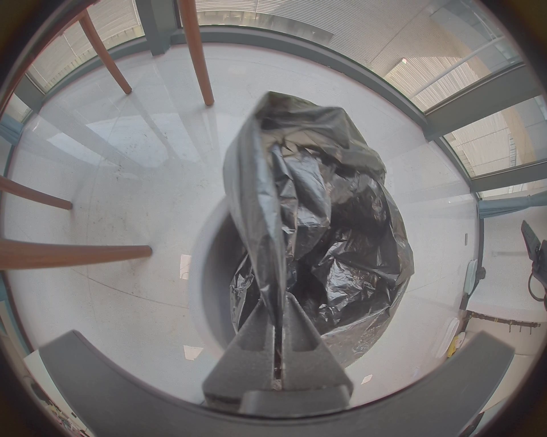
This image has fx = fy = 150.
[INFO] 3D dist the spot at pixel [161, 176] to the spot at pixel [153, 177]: 2.2 centimeters
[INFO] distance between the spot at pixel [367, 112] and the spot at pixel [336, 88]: 15.8 centimeters
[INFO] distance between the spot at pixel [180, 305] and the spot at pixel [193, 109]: 51.5 centimeters
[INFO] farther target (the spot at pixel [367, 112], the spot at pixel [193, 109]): The spot at pixel [367, 112]
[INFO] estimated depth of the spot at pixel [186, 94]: 31.5 centimeters
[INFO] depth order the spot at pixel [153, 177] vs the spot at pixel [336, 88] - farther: The spot at pixel [336, 88]
